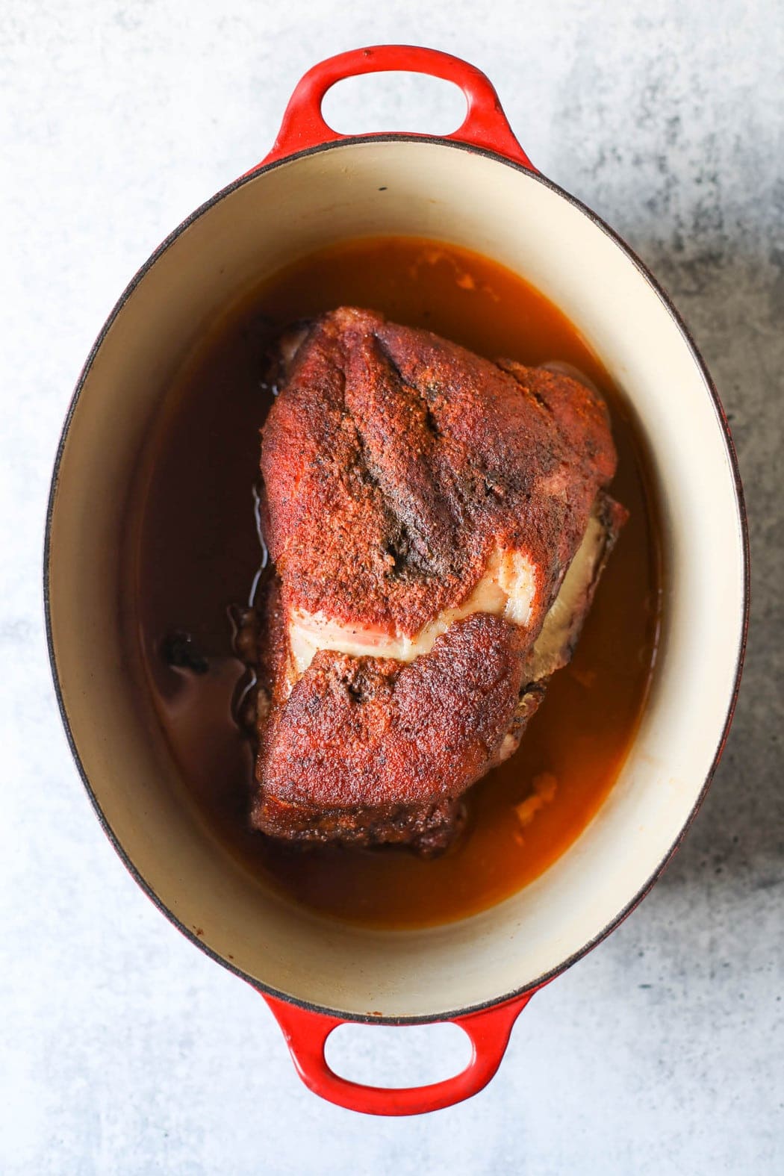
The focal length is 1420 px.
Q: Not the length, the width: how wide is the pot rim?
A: About 0.229 metres
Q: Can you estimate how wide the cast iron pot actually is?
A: About 0.243 metres
